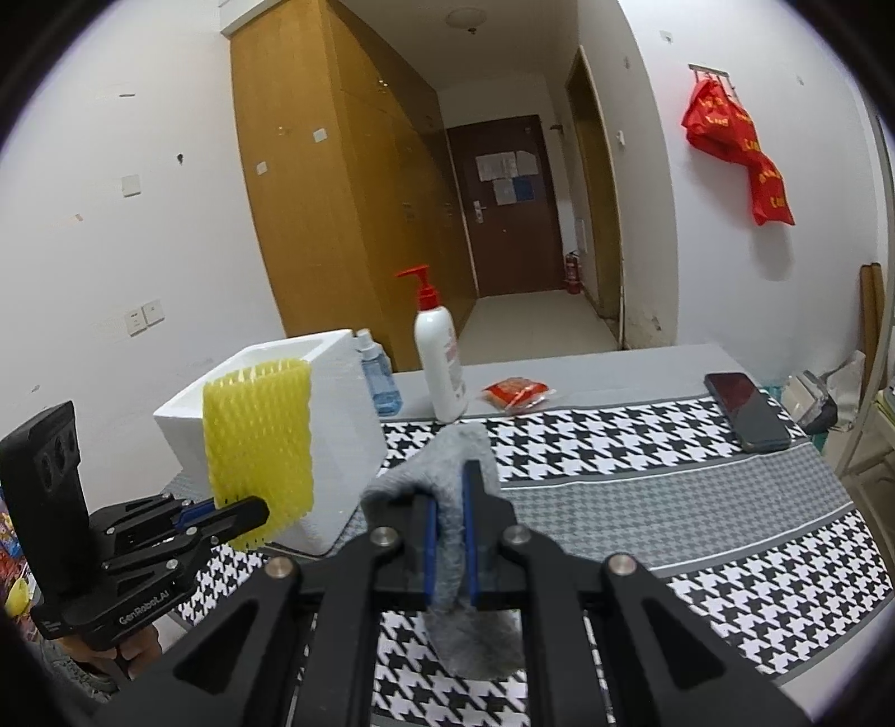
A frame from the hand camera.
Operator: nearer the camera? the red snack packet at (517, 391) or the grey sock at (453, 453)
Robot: grey sock
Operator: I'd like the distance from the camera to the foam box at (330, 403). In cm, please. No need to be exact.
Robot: 31
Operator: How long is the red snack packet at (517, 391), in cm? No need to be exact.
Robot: 8
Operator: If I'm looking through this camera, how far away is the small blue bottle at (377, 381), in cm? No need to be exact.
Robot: 48
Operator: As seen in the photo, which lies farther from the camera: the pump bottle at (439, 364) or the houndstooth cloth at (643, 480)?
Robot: pump bottle
